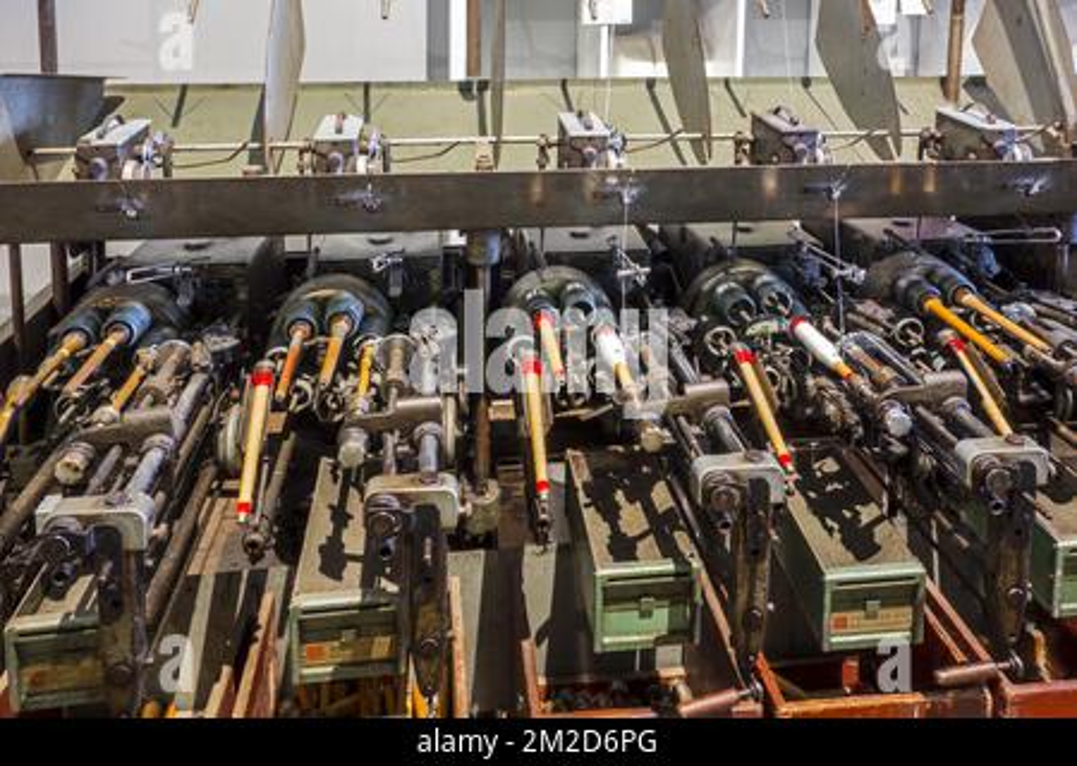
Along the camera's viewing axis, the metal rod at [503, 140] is 7 ft out.
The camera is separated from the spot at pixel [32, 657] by 6 ft.
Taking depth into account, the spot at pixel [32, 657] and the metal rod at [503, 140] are 3 ft apart.
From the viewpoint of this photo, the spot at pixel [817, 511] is 6 ft away.
